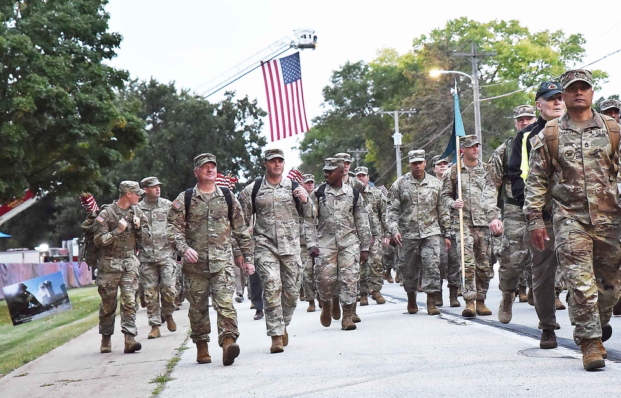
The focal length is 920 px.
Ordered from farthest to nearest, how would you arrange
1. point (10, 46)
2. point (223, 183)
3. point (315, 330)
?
point (10, 46) → point (223, 183) → point (315, 330)

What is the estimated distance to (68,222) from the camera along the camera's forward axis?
65.8 metres

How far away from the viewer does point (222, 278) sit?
9.59m

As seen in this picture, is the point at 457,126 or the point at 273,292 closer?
the point at 273,292

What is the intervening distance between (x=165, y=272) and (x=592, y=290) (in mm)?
8209

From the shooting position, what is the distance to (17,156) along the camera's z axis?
26.8 m

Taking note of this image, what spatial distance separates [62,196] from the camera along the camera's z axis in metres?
31.8

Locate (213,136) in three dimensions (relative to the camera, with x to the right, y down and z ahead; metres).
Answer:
(-5.83, -3.73, 55.25)

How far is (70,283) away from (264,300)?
3207cm

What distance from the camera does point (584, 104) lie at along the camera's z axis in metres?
7.06

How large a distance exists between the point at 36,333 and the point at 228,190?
794 centimetres

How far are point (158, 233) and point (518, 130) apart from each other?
6.25m

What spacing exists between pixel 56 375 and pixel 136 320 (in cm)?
764

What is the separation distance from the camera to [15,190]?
27641mm

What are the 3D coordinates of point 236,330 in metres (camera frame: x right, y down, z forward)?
(-0.75, 1.34, 9.35)

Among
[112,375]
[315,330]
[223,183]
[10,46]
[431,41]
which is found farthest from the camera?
[431,41]

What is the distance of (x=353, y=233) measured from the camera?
1218cm

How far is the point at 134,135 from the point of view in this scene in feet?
105

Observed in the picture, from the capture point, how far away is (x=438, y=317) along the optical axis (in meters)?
11.9

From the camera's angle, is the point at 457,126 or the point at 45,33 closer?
the point at 457,126

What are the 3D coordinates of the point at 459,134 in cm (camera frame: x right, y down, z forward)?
(216, -94, 1334)

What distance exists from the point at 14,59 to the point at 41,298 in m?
10.8

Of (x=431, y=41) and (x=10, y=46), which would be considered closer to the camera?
(x=10, y=46)
